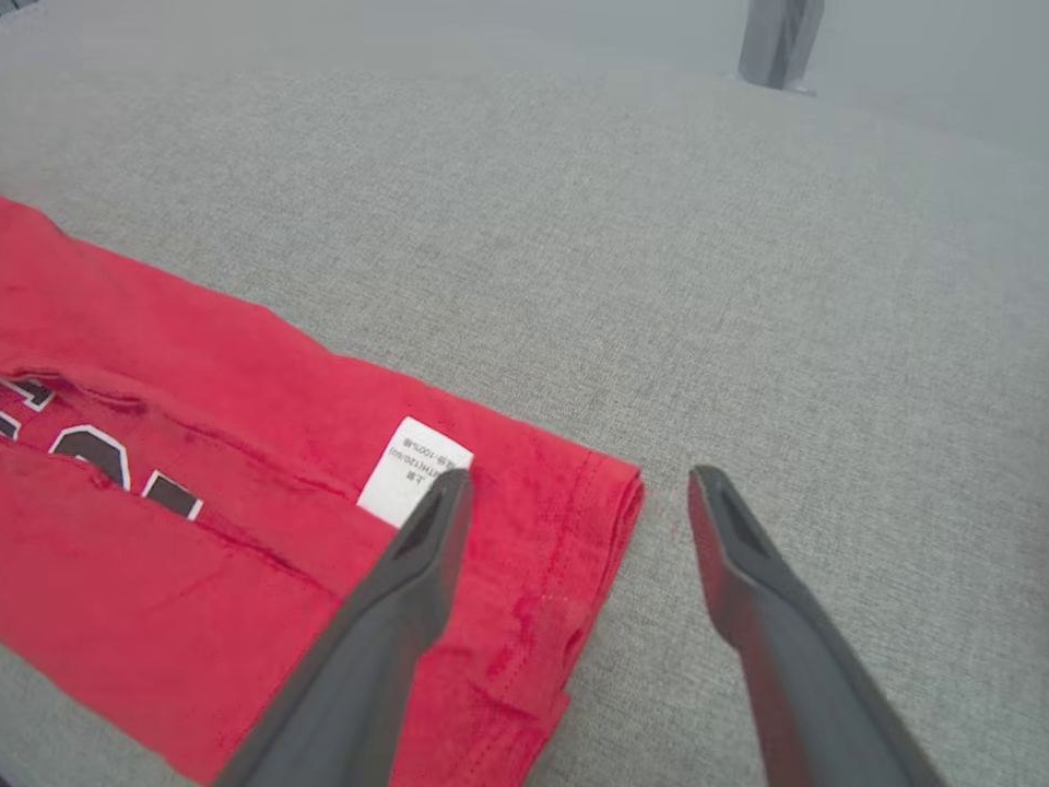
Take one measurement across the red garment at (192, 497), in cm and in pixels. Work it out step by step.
Actual size ~ 13.4 cm
Opposite edges: (91, 708), (278, 320)
Size in the image = sqrt((278 - 91)**2 + (708 - 320)**2) = 431 px
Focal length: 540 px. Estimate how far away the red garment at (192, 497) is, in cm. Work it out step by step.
Distance = focal length * actual size / size in the image = 540 * 13.4 / 431 = 16.8 cm
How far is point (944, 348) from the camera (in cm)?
21.1
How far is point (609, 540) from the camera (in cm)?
16.2
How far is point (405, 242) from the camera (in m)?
0.247
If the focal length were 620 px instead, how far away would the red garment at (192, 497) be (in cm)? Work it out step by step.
Distance = focal length * actual size / size in the image = 620 * 13.4 / 431 = 19.3 cm
